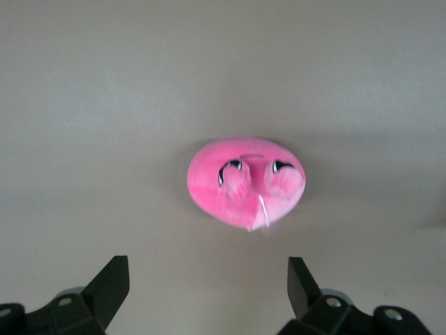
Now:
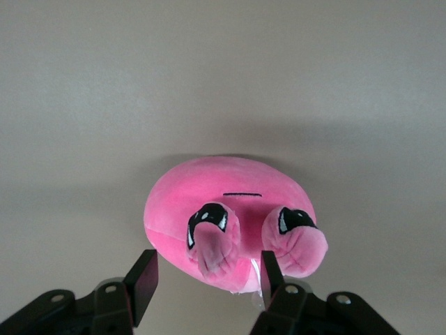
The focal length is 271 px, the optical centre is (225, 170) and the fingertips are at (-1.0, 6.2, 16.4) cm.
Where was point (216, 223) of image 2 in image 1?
[235, 166]
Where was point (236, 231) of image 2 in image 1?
[248, 173]
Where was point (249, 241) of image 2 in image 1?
[256, 183]
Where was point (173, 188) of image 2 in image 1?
[207, 156]
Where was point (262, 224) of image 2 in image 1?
[264, 172]
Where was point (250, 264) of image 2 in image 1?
[258, 200]
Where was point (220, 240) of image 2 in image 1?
[237, 176]
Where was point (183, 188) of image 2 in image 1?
[213, 154]
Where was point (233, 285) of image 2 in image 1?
[248, 219]
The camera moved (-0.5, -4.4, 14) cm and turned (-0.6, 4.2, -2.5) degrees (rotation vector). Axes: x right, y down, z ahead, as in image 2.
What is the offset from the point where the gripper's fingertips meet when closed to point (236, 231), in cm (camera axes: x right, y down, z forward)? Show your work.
Same point in image 1: (248, 173)
Lens distortion: small
With the camera's turn undone = (248, 173) rotated by (0.6, -4.2, 2.5) degrees = (228, 171)
Shift in y = 171 - 231 = -60 px
Pixels from centre = 171 - 170 = 1 px
Depth = (focal length * move down - pixels from centre * move ahead) / shift = (271 * (-4.4) - 1 * 14) / (-60) = (-1192.4 - 14) / (-60) = -1206.4 / (-60) = 20.1 cm
Right of the camera = (x - centre x) * depth / focal length = (236 - 225) * 20.1 / 271 = 0.8 cm
Down from the camera = (y - centre y) * depth / focal length = (231 - 170) * 20.1 / 271 = 4.5 cm
Offset = (right, down, depth) - fingertips = (0.8, 4.5, 20.1) - (-1.0, 6.2, 16.4) = (1.8, -1.7, 3.7) cm
Would closing now pinch that exact spot? no
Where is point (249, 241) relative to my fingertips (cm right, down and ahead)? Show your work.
Same point in image 1: (256, 183)
Lens distortion: small
With the camera's turn undone = (256, 183) rotated by (0.6, -4.2, 2.5) degrees = (235, 181)
Shift in y = 181 - 241 = -60 px
Pixels from centre = 181 - 170 = 11 px
Depth = (focal length * move down - pixels from centre * move ahead) / shift = (271 * (-4.4) - 11 * 14) / (-60) = (-1192.4 - 154) / (-60) = -1346.4 / (-60) = 22.4 cm
Right of the camera = (x - centre x) * depth / focal length = (249 - 225) * 22.4 / 271 = 2.0 cm
Down from the camera = (y - centre y) * depth / focal length = (241 - 170) * 22.4 / 271 = 5.9 cm
Offset = (right, down, depth) - fingertips = (2.0, 5.9, 22.4) - (-1.0, 6.2, 16.4) = (3.0, -0.3, 6.0) cm
Would closing now pinch that exact spot? no
